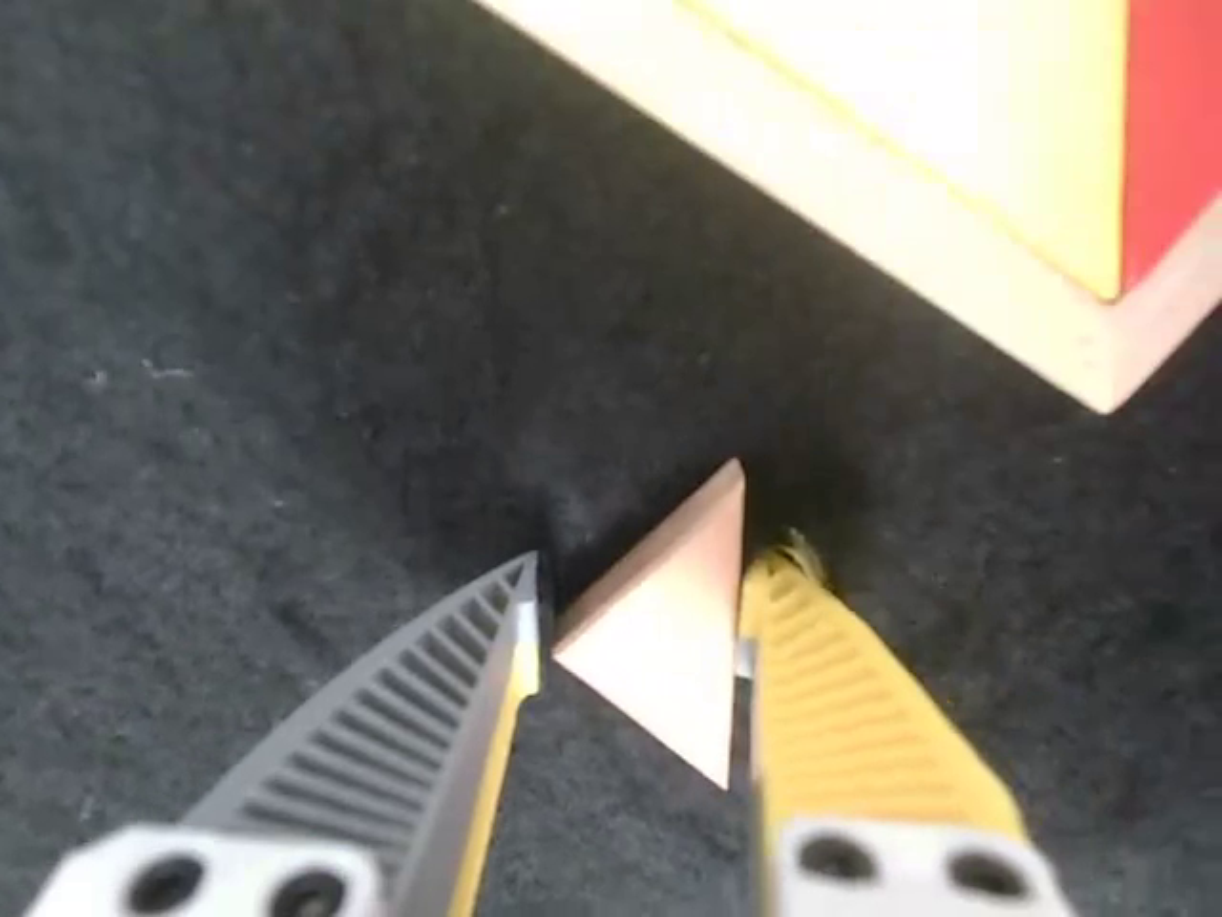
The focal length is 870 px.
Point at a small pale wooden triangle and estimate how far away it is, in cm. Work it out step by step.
Position in the image: (659, 660)
Endpoints: (566, 614), (735, 624)
Size in pixels = √((735 − 566)² + (624 − 614)²) = 169 px
True size ≈ 2.3 cm
Depth = focal length × true size ÷ size in pixels = 870 × 2.3 ÷ 169 = 11.8 cm
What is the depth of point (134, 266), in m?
0.099
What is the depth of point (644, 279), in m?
0.100
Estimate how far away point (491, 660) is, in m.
0.099
